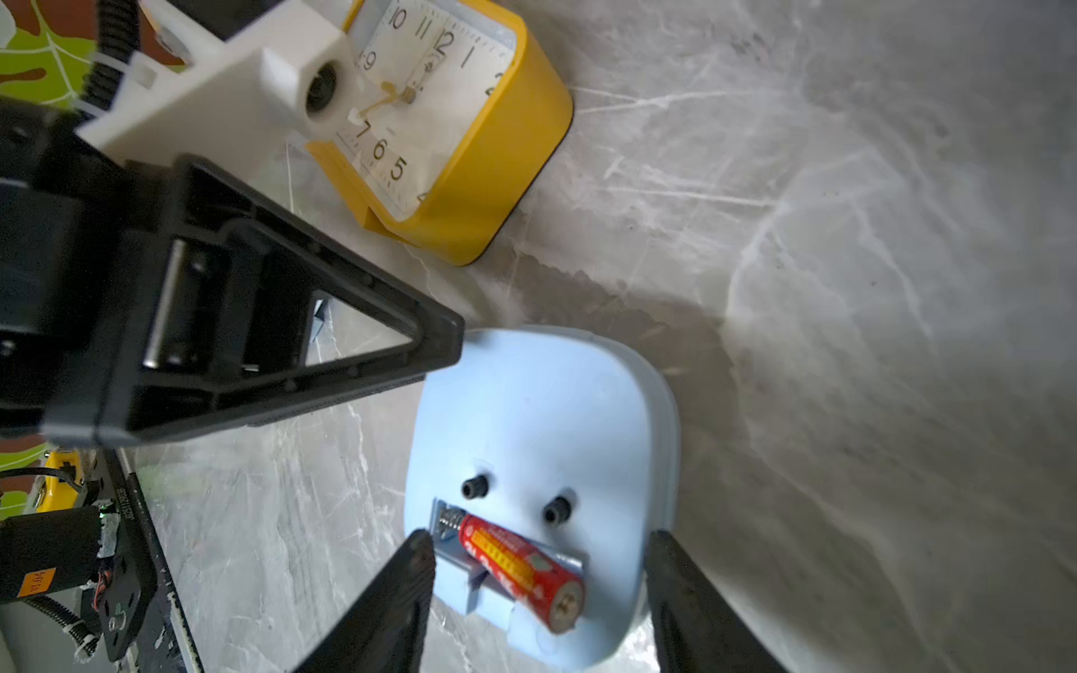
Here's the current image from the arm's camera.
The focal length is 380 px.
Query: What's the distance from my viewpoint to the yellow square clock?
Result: approx. 0.156 m
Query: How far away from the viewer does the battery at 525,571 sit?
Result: approx. 0.102 m
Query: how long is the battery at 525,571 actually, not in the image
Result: approx. 0.049 m
